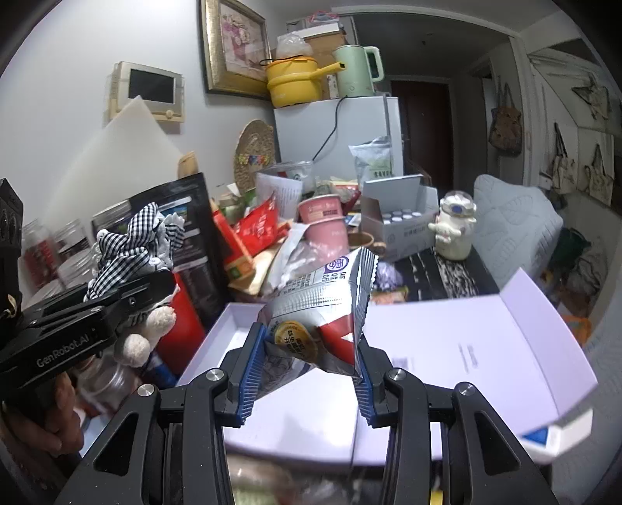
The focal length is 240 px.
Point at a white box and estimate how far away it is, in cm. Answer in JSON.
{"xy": [409, 237], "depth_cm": 53.4}
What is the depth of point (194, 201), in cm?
34.1
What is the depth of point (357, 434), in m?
0.177
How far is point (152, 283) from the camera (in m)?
0.132
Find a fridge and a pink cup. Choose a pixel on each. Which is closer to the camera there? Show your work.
Fridge: pixel (366, 118), depth ≈ 77.1 cm
Pink cup: pixel (314, 209), depth ≈ 42.1 cm
Compare the depths: 42.1 < 77.1
Closer to the camera: pink cup
